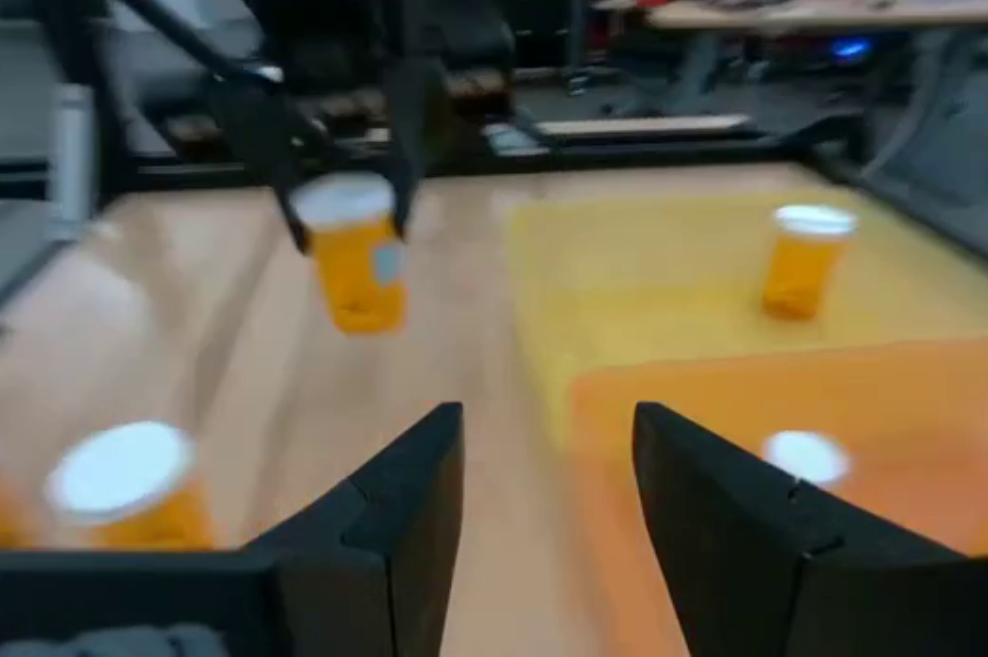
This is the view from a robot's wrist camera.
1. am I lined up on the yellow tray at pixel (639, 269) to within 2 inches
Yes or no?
No
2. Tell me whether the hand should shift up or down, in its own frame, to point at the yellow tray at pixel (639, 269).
Down
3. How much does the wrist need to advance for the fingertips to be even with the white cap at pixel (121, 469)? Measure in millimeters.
95 millimeters
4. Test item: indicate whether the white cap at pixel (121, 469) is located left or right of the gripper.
Left
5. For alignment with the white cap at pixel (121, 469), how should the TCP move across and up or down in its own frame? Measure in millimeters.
Left 147 millimeters, down 75 millimeters
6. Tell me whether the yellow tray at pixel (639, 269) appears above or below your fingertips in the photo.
Above
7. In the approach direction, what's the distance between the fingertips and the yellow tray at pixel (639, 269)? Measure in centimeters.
33.7 centimeters
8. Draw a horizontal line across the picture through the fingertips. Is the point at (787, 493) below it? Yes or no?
Yes
